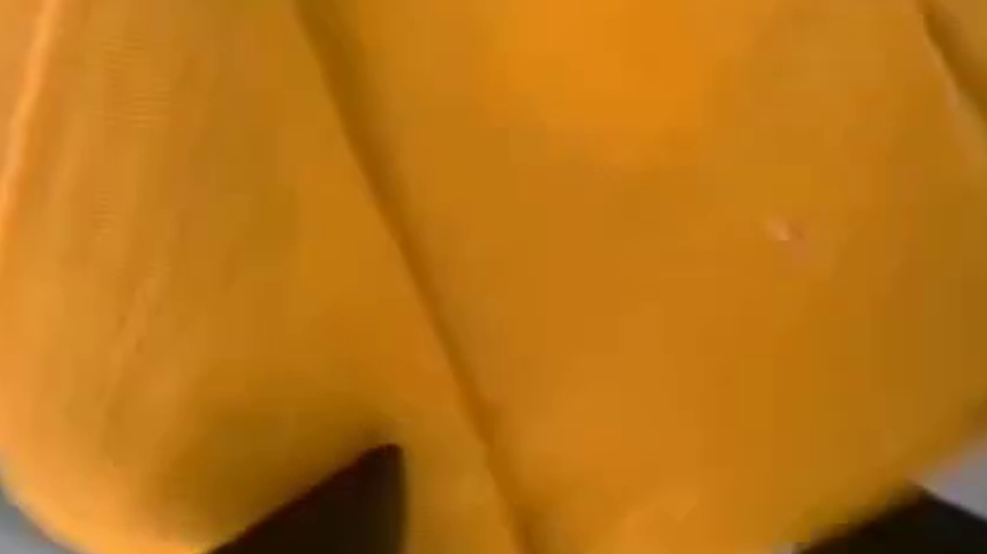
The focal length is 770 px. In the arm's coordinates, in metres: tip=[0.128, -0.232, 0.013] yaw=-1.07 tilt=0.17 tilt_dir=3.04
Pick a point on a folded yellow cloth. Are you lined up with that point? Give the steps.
Folded yellow cloth: pixel (533, 255)
Going straight down, the gripper lands at: (585, 465)
Error right in the image ≈ -0.008 m
Error up in the image ≈ 0.029 m
Image right, in the arm's axes = (cos(yaw), sin(yaw)) = (cos(-1.07), sin(-1.07)) = (0.480, -0.877)
Image up, in the arm's axes = (-sin(yaw), cos(yaw)) = (0.877, 0.480)
Move = error right * image right + error up * image up = -0.008 * (0.480, -0.877) + 0.029 * (0.877, 0.480) = (0.022, 0.021) m
Goal = tip + move = (0.128, -0.232) + (0.022, 0.021) = (0.150, -0.211) m
Length of the move = sqrt(0.022^2 + 0.021^2) = 0.030 m
Lined up (within 0.02 m)? 0.030 >= 0.02, so no
